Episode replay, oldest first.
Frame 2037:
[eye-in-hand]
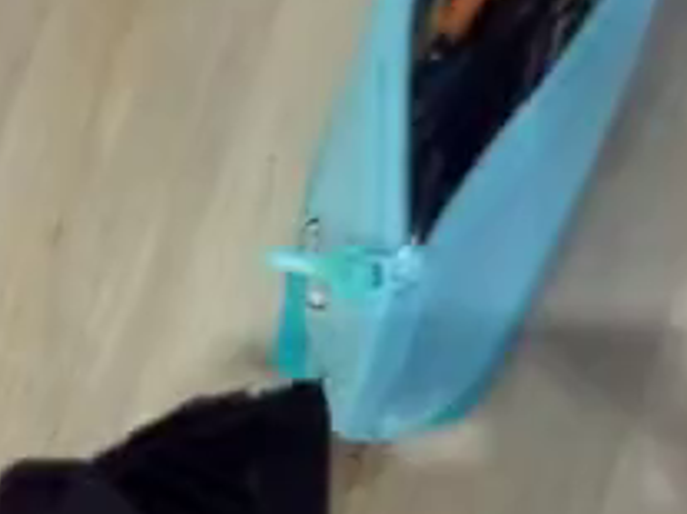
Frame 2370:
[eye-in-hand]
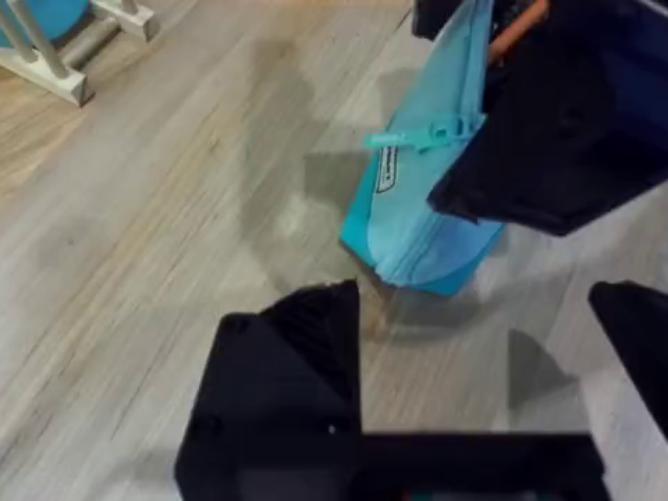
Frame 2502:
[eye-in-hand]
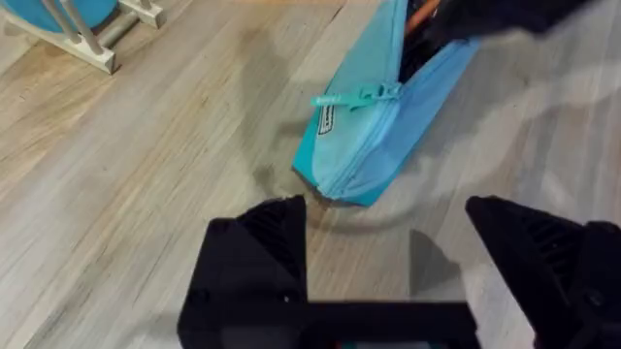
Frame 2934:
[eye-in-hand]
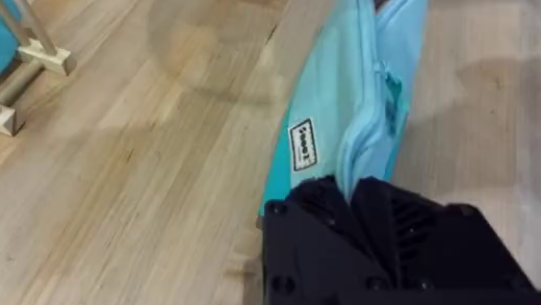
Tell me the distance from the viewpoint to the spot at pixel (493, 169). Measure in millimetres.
301 mm.
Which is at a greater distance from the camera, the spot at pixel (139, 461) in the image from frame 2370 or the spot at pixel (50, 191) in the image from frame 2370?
The spot at pixel (50, 191) in the image from frame 2370.
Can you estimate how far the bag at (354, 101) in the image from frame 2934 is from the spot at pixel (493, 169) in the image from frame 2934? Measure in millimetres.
164 mm.
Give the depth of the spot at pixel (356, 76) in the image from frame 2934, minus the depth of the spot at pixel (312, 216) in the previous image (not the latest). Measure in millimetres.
-78 mm.
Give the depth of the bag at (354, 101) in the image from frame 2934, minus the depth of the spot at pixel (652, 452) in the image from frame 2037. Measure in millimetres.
-241 mm.
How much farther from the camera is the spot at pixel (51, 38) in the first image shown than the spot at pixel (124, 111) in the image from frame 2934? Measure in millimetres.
196 mm.
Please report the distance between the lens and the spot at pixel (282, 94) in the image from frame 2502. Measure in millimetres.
334 mm.
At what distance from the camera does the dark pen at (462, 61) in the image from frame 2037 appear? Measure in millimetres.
433 mm.
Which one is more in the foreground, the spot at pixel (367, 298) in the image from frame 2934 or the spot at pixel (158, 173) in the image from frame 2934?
The spot at pixel (367, 298) in the image from frame 2934.
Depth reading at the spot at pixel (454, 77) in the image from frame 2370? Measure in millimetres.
246 mm.
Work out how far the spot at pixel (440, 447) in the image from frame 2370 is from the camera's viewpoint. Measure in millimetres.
98 mm.
